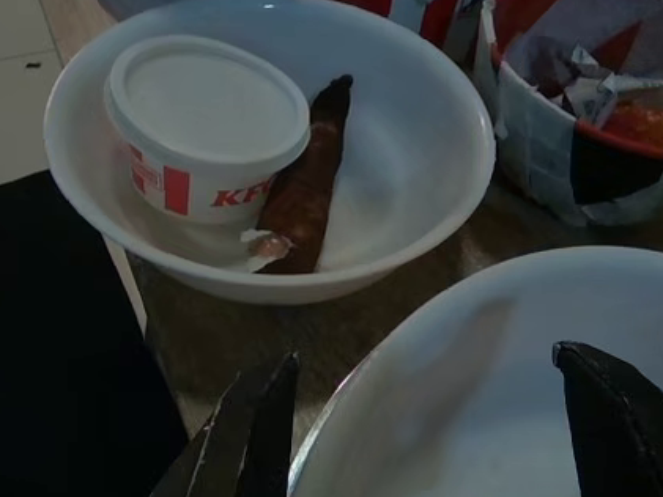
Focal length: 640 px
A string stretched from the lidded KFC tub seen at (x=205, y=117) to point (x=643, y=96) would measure 18.7 cm.
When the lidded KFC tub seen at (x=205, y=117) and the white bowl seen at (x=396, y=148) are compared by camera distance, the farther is the white bowl.
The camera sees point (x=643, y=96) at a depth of 26.8 cm.
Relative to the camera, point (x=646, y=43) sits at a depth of 27.8 cm.
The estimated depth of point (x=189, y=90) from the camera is 21.2 cm.
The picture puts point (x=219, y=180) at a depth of 20.2 cm.
